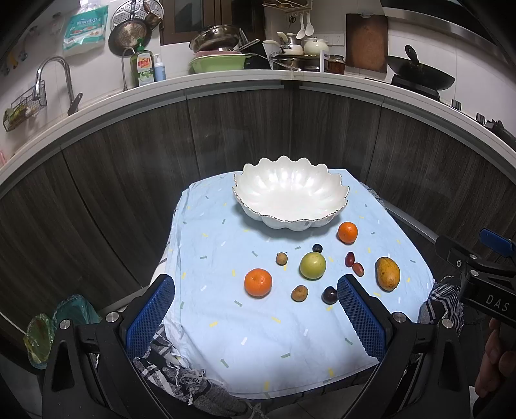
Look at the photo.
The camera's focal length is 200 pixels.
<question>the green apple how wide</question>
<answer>4.6 cm</answer>
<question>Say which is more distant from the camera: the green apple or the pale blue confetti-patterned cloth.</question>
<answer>The green apple</answer>
